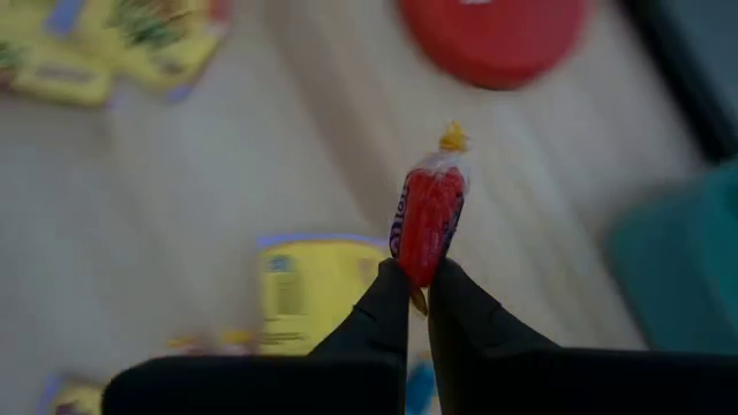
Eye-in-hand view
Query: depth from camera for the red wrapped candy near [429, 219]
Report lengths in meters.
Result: The depth is 0.095 m.
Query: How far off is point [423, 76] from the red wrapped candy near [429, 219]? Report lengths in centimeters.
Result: Around 19.6 cm.
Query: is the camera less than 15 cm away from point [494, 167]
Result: no
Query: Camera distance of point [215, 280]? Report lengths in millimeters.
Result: Roughly 218 mm.
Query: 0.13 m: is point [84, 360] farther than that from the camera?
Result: yes
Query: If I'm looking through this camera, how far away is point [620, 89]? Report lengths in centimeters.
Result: About 29.8 cm.
